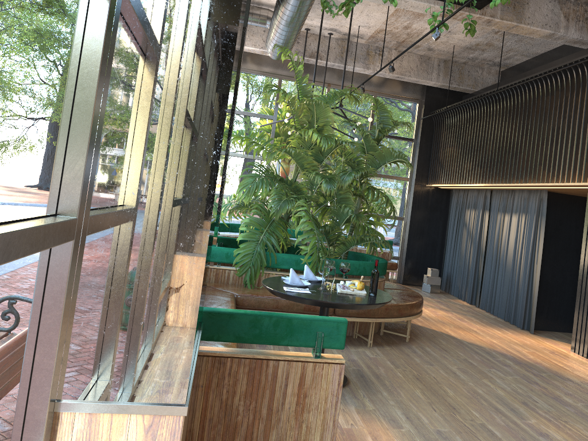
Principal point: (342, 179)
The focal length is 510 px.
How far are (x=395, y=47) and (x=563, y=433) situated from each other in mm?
7167

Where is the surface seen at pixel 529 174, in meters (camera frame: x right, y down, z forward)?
(2.53, -0.07, 6.91)

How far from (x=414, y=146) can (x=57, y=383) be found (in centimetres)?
935

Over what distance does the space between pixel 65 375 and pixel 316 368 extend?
1436 millimetres

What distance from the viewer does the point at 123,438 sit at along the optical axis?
5.20ft

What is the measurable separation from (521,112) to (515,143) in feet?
1.48

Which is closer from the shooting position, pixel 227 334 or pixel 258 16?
pixel 227 334

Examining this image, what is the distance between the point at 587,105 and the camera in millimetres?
5969

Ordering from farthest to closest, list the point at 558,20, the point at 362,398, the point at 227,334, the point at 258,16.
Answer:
the point at 258,16 → the point at 558,20 → the point at 362,398 → the point at 227,334

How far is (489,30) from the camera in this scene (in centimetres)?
797

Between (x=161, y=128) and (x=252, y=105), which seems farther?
(x=252, y=105)

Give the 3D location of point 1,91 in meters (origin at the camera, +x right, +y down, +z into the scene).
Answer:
(-0.70, -0.18, 1.05)

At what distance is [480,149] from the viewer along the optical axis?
27.6 ft

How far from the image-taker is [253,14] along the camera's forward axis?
26.1ft

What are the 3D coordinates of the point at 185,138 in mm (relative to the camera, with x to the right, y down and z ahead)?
(-506, -132, 1644)

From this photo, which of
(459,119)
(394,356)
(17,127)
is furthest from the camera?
(459,119)

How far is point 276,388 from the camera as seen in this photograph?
8.82 feet

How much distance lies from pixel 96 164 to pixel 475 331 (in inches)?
243

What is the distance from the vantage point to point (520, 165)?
722 centimetres

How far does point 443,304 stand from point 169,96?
7.70 metres

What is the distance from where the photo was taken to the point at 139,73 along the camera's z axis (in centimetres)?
161

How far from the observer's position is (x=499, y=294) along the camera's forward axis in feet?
26.4

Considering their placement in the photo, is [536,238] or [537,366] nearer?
[537,366]
